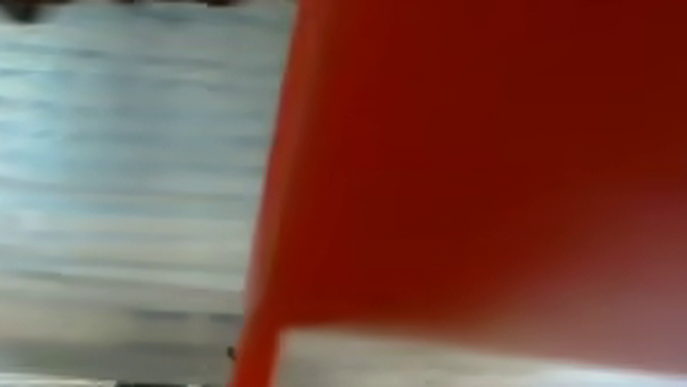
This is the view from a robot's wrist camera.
Of the surface at column 17, row 87 and the surface at column 110, row 210, the lower depth value goes to the surface at column 17, row 87.
Relative to the camera, the surface at column 212, row 160 sits at a depth of 0.135 m.
The range from the camera to the surface at column 253, row 178 is 0.139 m.
In this image, the depth of the surface at column 196, row 114 is roughly 0.127 m.
The camera is separated from the surface at column 201, row 199 by 0.141 m.
The range from the camera to the surface at column 58, row 221 is 0.140 m.
